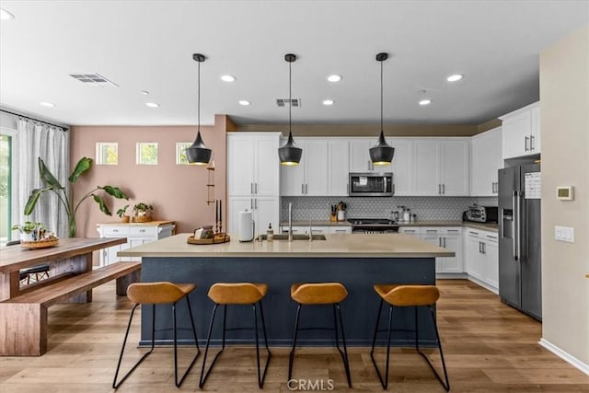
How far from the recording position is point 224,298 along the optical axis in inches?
89.3

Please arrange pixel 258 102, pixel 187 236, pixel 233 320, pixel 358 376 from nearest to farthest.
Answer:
pixel 358 376 < pixel 233 320 < pixel 187 236 < pixel 258 102

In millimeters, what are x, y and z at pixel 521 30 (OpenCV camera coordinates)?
(1846, -1348, 2486)

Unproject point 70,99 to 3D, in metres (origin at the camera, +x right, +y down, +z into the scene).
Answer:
(-3.13, -1.35, 4.26)

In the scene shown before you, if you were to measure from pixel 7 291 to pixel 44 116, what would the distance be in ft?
11.6

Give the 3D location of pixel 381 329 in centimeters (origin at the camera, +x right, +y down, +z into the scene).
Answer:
(79, 121, 278)

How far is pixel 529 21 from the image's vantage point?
7.73ft

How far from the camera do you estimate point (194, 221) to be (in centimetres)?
579

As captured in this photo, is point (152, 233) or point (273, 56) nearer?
point (273, 56)

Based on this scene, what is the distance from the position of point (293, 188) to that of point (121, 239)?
9.00 ft

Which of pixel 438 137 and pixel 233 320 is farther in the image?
pixel 438 137

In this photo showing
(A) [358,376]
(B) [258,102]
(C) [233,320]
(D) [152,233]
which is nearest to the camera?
(A) [358,376]

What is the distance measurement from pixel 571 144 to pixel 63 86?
5.37 metres

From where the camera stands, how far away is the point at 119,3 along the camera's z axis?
2133 mm

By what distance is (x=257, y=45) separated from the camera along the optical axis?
107 inches

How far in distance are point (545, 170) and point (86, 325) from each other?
483 cm

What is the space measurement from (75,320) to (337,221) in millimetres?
3936

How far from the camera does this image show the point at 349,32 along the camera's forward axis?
2.51 metres

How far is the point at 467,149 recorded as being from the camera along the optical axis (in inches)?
209

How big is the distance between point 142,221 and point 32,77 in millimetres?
2717

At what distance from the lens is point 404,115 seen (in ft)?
16.5

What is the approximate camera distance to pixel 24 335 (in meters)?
2.66

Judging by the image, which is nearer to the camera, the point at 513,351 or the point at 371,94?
the point at 513,351
